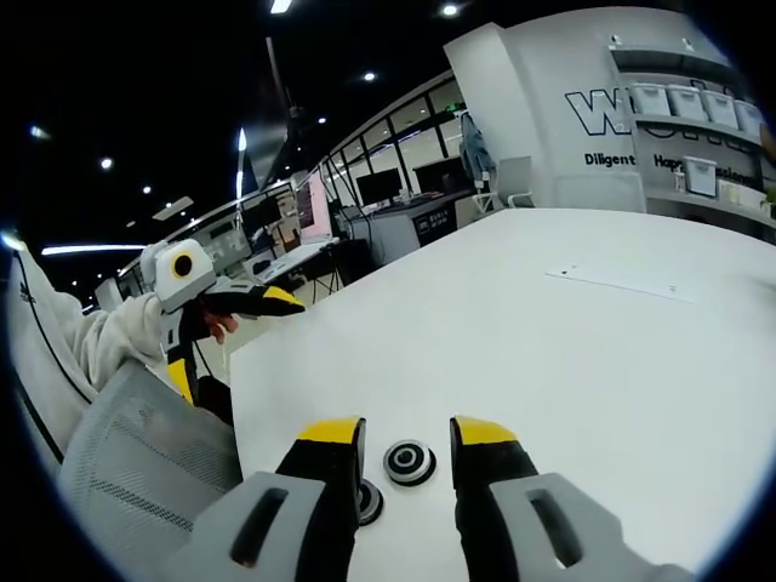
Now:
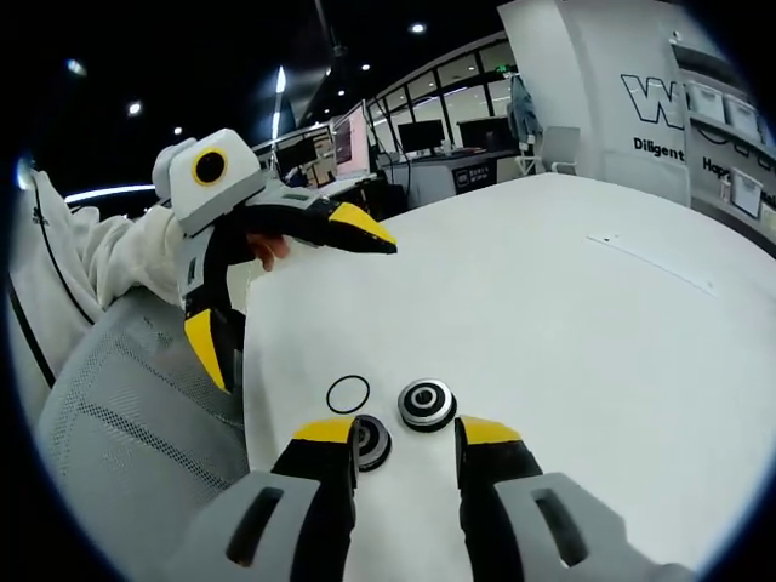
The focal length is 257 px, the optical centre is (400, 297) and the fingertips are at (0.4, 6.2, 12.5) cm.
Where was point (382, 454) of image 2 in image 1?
[376, 509]
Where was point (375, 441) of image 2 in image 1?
[368, 499]
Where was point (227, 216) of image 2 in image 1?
[192, 301]
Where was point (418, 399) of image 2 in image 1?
[401, 459]
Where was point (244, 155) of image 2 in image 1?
[204, 258]
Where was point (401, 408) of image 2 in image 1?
[387, 468]
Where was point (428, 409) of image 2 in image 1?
[410, 466]
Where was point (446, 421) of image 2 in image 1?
[428, 475]
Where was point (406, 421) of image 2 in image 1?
[393, 478]
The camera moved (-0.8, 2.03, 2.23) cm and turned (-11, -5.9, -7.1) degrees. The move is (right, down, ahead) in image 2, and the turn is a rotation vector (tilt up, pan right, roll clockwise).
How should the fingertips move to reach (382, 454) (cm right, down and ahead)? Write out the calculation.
Match in image 1: (376, 509)
Lens distortion: too large to triangulate
Depth by eye ≈ 15.2 cm
Right of the camera ≈ -1.2 cm
Down from the camera ≈ 10.7 cm
Offset = (right, down, depth) − fingertips = (-1.2, 10.7, 15.2) − (0.4, 6.2, 12.5) = (-1.6, 4.5, 2.7) cm
Between the fingers? no
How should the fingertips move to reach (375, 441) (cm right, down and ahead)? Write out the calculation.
Match in image 1: (368, 499)
Lens distortion: too large to triangulate
Depth by eye ≈ 15.7 cm
Right of the camera ≈ -1.8 cm
Down from the camera ≈ 10.0 cm
Offset = (right, down, depth) − fingertips = (-1.8, 10.0, 15.7) − (0.4, 6.2, 12.5) = (-2.2, 3.8, 3.2) cm
Between the fingers? no
